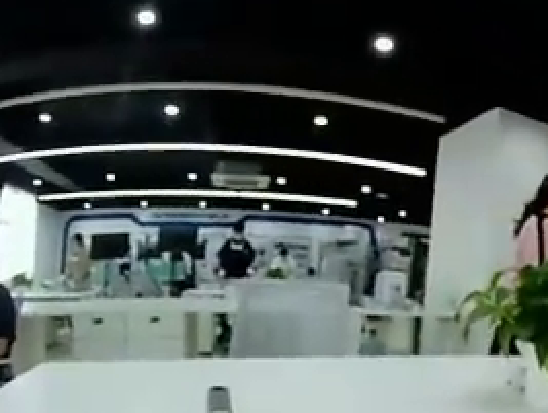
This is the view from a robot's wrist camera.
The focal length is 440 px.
Question: Give me the direct distance from point (x=347, y=317) to point (x=507, y=192). In metres, please.
Answer: 1.73

Question: How far away does point (x=507, y=192) sit from the point where this was shot, in metres?
Answer: 2.78

Question: Point (x=386, y=239) — depth, in metres?
Answer: 4.99

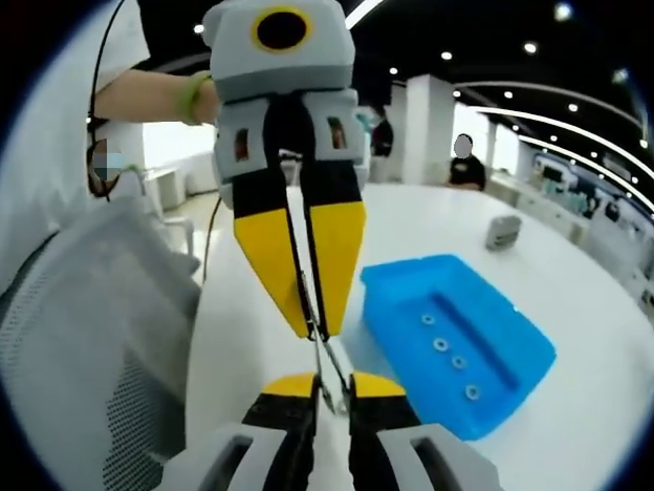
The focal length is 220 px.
Question: Give me the direct distance from point (x=266, y=413) to point (x=322, y=144). In metres, please.
Answer: 0.11

Question: How far away does point (x=265, y=370) sit from the point where this was shot, in metres?
Answer: 0.16

Question: Point (x=149, y=326) — depth, in metres?
Answer: 0.15

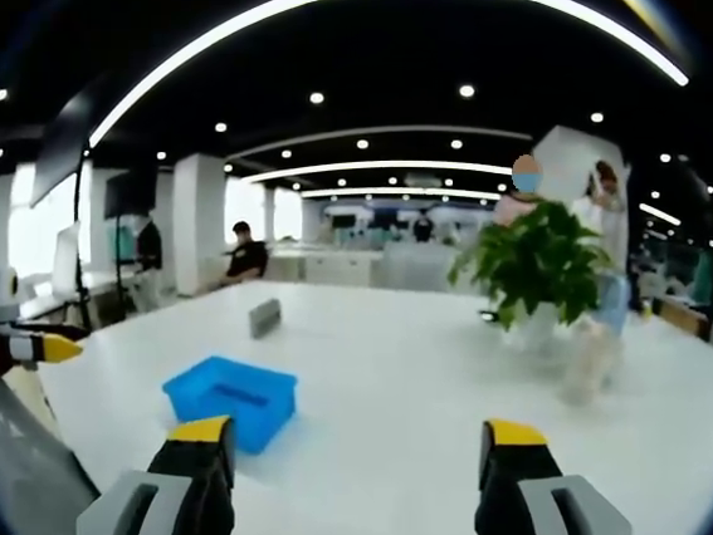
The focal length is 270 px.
Question: Give me the direct distance from point (x=455, y=210) to the blue container at (x=233, y=399). In metres, please.
Answer: 5.05

Question: How far away does point (x=551, y=152) sit from the point where this was shot, in metres?
Answer: 2.20

Question: The blue container at (x=233, y=399) — depth, in metres?
Answer: 0.34

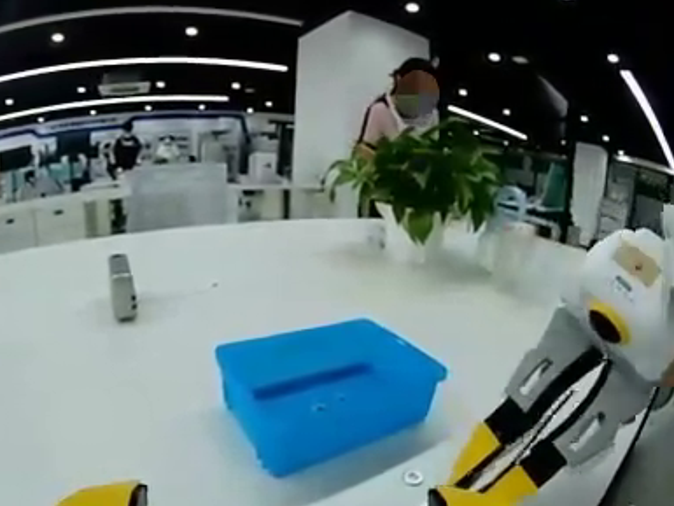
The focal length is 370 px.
Question: Give me the direct distance from the bench at (x=62, y=382) to point (x=386, y=27). In metres, please.
Answer: 3.44

Question: How far away does the bench at (x=62, y=382) sit from the point where this was shot, in metres?
Answer: 0.28

Question: Point (x=386, y=27) — depth, in metres?
Answer: 2.85

